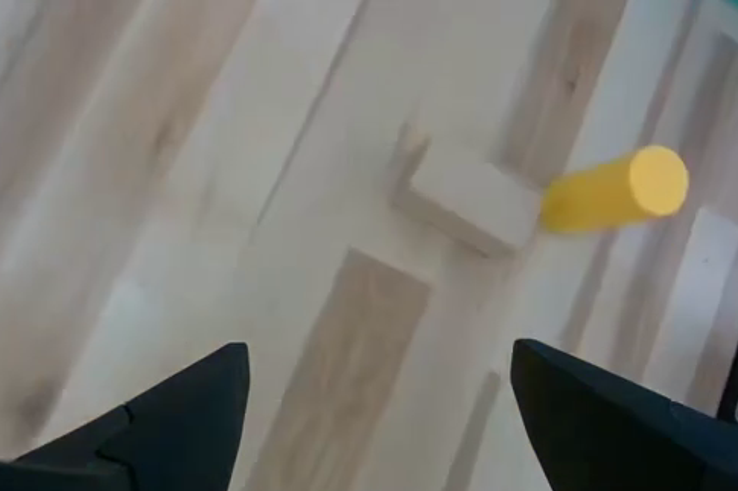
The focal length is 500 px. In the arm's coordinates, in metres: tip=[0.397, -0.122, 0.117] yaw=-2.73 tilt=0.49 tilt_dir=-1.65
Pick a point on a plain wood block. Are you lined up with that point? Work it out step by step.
Plain wood block: at (460, 195)
Going straight down, the gripper lands at: (294, 340)
Gap right in the picture ~ 0.068 m
Gap up in the picture ~ 0.064 m
Picture right, in the arm's axes = (cos(yaw), sin(yaw)) = (cos(-2.73), sin(-2.73)) = (-0.916, -0.400)
Picture up, in the arm's axes = (-sin(yaw), cos(yaw)) = (0.400, -0.916)
Move = gap right * picture right + gap up * picture up = 0.068 * (-0.916, -0.400) + 0.064 * (0.400, -0.916) = (-0.037, -0.086) m
Target = tip + move = (0.397, -0.122) + (-0.037, -0.086) = (0.360, -0.208) m
Length of the move = sqrt((-0.037)**2 + (-0.086)**2) = 0.094 m
Lined up (within 0.02 m)? 0.094 >= 0.02, so no
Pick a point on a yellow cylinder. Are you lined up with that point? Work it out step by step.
Yellow cylinder: at (609, 196)
Going straight down, the gripper lands at: (294, 340)
Gap right in the picture ~ 0.128 m
Gap up in the picture ~ 0.062 m
Picture right, in the arm's axes = (cos(yaw), sin(yaw)) = (cos(-2.73), sin(-2.73)) = (-0.916, -0.400)
Picture up, in the arm's axes = (-sin(yaw), cos(yaw)) = (0.400, -0.916)
Move = gap right * picture right + gap up * picture up = 0.128 * (-0.916, -0.400) + 0.062 * (0.400, -0.916) = (-0.092, -0.108) m
Target = tip + move = (0.397, -0.122) + (-0.092, -0.108) = (0.305, -0.230) m
Length of the move = sqrt((-0.092)**2 + (-0.108)**2) = 0.142 m
Lined up (within 0.02 m)? 0.142 >= 0.02, so no
